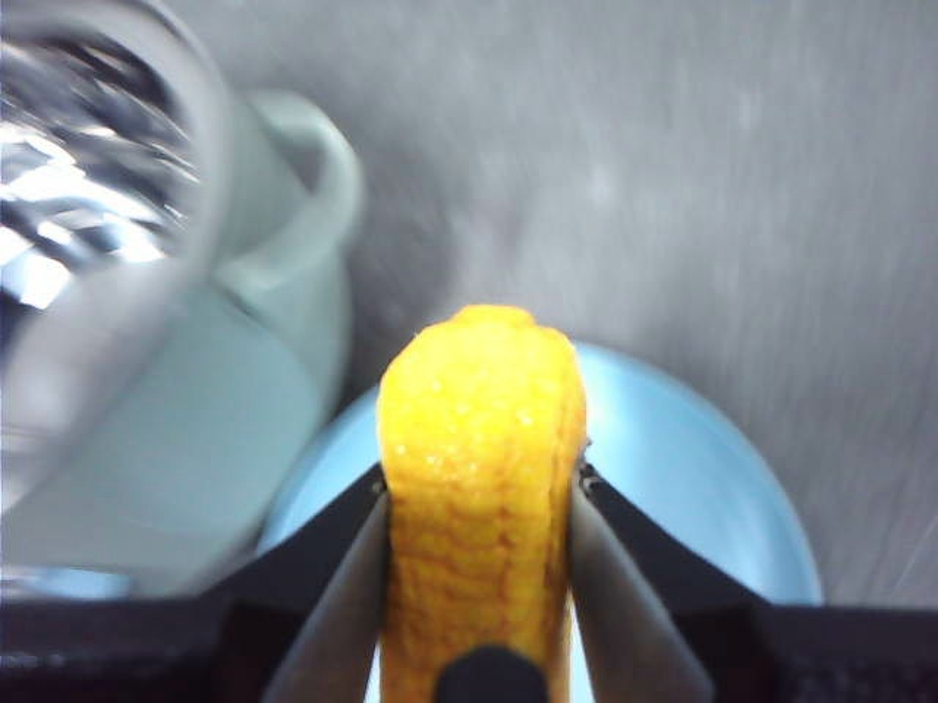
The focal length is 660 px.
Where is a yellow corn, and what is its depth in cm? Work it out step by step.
Position in the image: (484, 402)
Endpoints: (392, 504), (567, 504)
Apparent span = 567 - 392 = 175 px
Real span ≈ 2.9 cm
Depth = focal length * real span / apparent span = 660 * 2.9 / 175 = 10.9 cm
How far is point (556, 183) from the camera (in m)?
0.346
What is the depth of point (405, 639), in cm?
10.8
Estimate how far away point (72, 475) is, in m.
0.180
